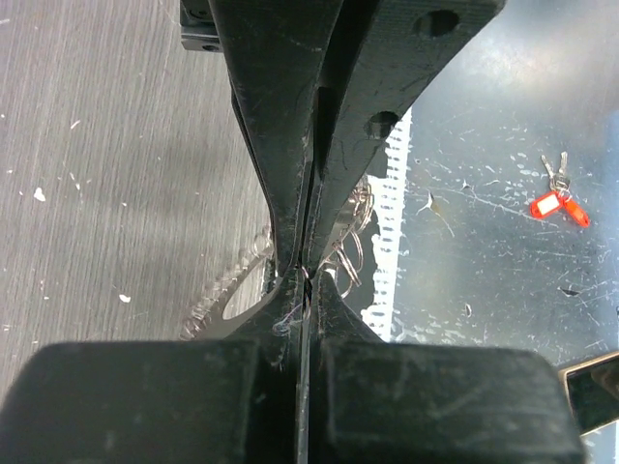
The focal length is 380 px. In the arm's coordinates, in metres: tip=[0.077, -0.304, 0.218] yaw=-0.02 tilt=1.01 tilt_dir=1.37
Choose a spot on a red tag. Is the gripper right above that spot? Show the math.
Red tag: at (548, 203)
Going straight down, the gripper lands at: (241, 273)
Gap right in the image ~ 0.366 m
Gap up in the image ~ 0.088 m
Image right, in the arm's axes = (cos(yaw), sin(yaw)) = (cos(-0.02), sin(-0.02)) = (1.000, -0.020)
Image up, in the arm's axes = (-sin(yaw), cos(yaw)) = (0.020, 1.000)
Move = gap right * image right + gap up * image up = 0.366 * (1.000, -0.020) + 0.088 * (0.020, 1.000) = (0.368, 0.081) m
Goal = tip + move = (0.077, -0.304) + (0.368, 0.081) = (0.445, -0.223) m
Length of the move = sqrt(0.368**2 + 0.081**2) = 0.377 m
Lined up (within 0.02 m)? 0.377 >= 0.02, so no
